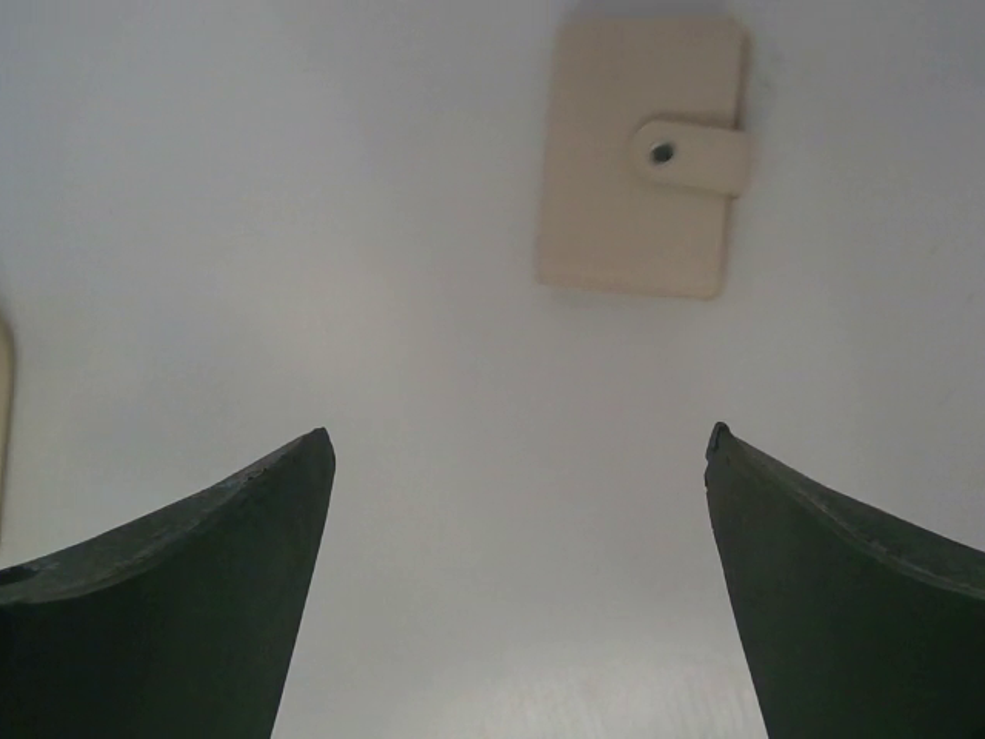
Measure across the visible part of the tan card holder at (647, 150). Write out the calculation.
True size ≈ 8.2 cm
Opposite edges: (547, 144), (747, 161)
Size in pixels = √((747 - 547)² + (161 - 144)²) = 201 px
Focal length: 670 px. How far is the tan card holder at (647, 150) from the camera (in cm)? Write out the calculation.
Distance = focal length · true size / size in pixels = 670 · 8.2 / 201 = 27.3 cm
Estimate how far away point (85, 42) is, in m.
0.361
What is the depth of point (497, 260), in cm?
29.6
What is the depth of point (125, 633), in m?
0.071
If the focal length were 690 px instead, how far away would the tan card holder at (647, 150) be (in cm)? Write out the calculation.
Distance = focal length · true size / size in pixels = 690 · 8.2 / 201 = 28.1 cm
